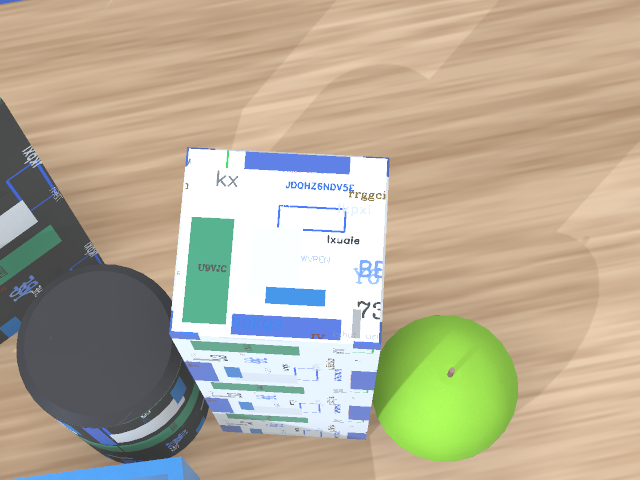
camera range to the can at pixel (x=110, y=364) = 0.494 meters.
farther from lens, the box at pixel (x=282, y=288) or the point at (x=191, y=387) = The point at (x=191, y=387).
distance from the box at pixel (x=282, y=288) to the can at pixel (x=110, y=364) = 0.112 meters.
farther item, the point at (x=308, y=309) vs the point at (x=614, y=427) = The point at (x=614, y=427).
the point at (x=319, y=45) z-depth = 0.667 meters.
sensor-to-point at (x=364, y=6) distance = 0.674 meters.
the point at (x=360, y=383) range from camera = 0.470 meters.
